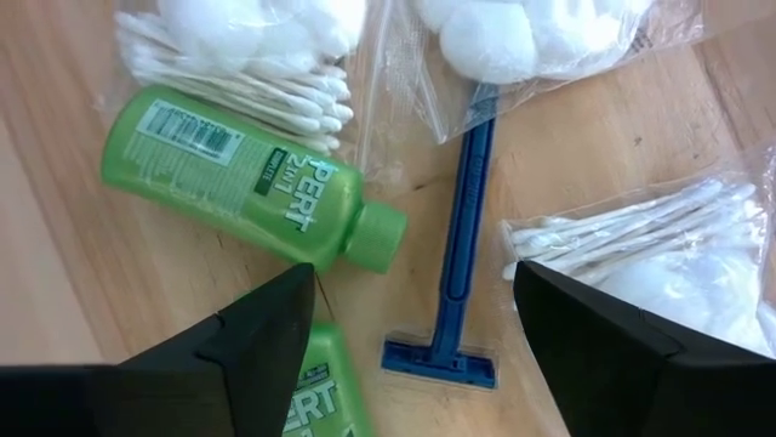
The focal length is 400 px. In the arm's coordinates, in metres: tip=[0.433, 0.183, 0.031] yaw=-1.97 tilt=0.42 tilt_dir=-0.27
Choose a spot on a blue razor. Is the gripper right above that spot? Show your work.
Blue razor: pixel (455, 279)
Where the gripper would land: (421, 275)
Gap right in the picture ~ 0.011 m
Gap up in the picture ~ -0.001 m
Picture right, in the arm's axes = (cos(yaw), sin(yaw)) = (cos(-1.97), sin(-1.97)) = (-0.389, -0.921)
Picture up, in the arm's axes = (-sin(yaw), cos(yaw)) = (0.921, -0.389)
Move = gap right * picture right + gap up * picture up = 0.011 * (-0.389, -0.921) + (-0.001) * (0.921, -0.389) = (-0.005, -0.010) m
Goal = tip + move = (0.433, 0.183) + (-0.005, -0.010) = (0.428, 0.173) m
Length of the move = sqrt((-0.005)**2 + (-0.010)**2) = 0.011 m
Lined up (within 0.02 m)? 0.011 < 0.02, so yes
